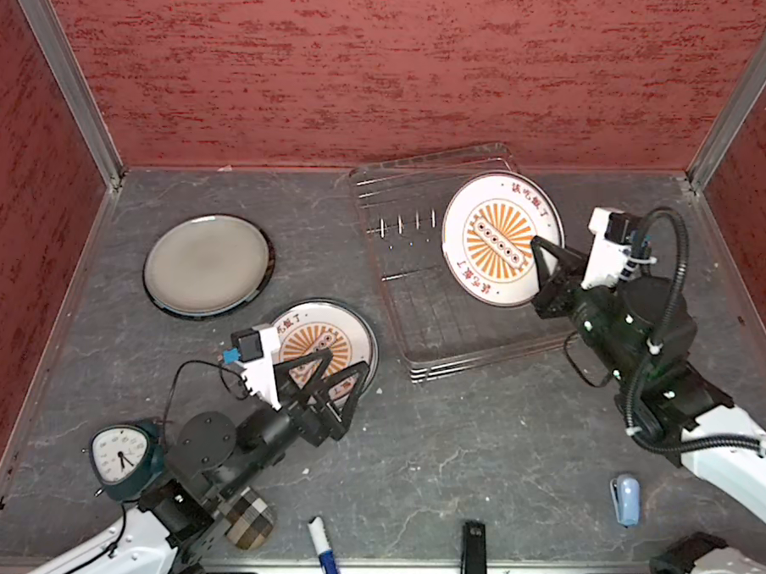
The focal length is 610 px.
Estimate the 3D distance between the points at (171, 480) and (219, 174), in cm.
70.8
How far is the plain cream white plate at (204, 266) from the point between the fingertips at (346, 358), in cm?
41.2
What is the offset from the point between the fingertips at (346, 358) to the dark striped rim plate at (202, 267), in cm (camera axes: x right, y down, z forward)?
-26.3, -9.4, 30.3
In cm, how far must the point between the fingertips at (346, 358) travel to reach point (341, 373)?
6.5
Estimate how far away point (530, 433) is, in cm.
90.5
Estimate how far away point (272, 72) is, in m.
1.097
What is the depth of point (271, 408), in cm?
68.9
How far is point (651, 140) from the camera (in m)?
1.231
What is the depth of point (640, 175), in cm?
125.6
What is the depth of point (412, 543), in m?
0.805
